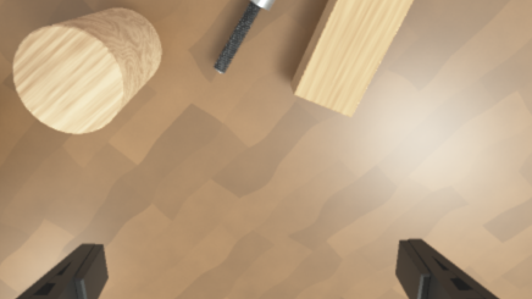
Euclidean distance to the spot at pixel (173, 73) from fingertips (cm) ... 15.2
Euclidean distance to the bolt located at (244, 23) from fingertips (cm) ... 14.2
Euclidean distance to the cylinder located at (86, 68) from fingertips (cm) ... 10.0
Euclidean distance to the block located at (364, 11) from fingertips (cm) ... 14.6
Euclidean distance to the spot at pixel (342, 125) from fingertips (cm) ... 15.5
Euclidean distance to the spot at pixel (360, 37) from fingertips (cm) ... 14.1
